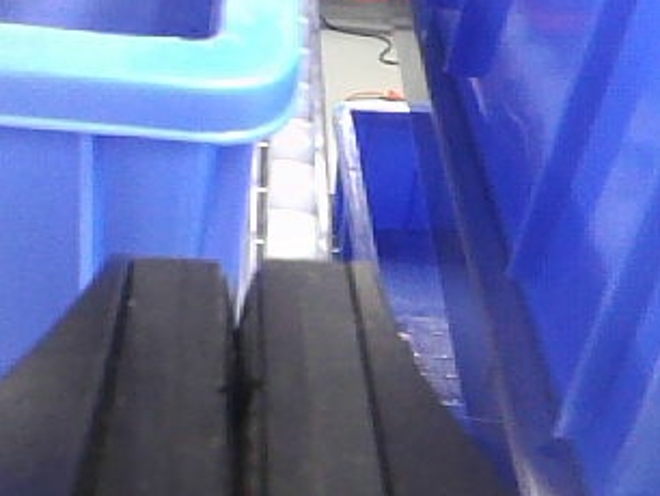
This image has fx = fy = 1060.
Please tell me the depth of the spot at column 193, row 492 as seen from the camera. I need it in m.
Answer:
0.082
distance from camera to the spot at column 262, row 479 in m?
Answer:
0.083
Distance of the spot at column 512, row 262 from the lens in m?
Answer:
0.413
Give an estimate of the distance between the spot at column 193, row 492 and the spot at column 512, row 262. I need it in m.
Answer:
0.340
